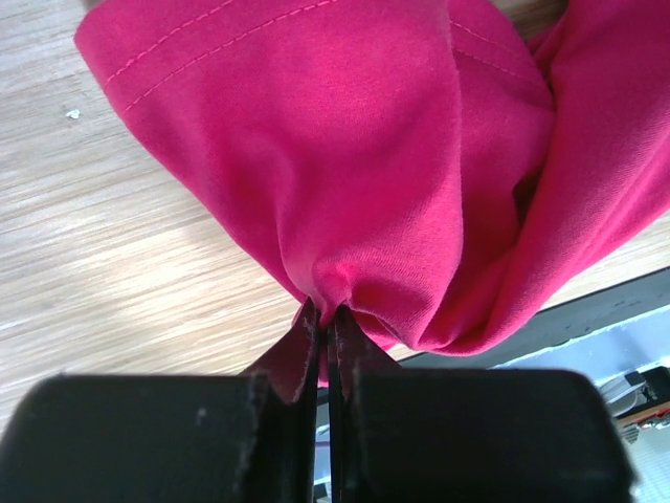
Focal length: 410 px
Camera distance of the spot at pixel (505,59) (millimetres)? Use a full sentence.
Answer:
The z-distance from the camera to the spot at pixel (505,59) is 122 millimetres.
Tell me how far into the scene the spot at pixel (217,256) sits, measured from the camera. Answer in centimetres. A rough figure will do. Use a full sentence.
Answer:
The distance from the camera to the spot at pixel (217,256) is 18 centimetres.
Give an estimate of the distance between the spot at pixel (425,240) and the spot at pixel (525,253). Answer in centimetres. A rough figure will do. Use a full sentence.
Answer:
The 3D distance between the spot at pixel (425,240) and the spot at pixel (525,253) comes to 5 centimetres.
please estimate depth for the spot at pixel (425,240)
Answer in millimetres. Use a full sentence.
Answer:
Relative to the camera, the spot at pixel (425,240) sits at a depth of 109 millimetres.
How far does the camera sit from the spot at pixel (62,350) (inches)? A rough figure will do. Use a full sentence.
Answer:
The z-distance from the camera to the spot at pixel (62,350) is 8 inches.
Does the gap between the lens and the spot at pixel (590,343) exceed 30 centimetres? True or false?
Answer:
True.
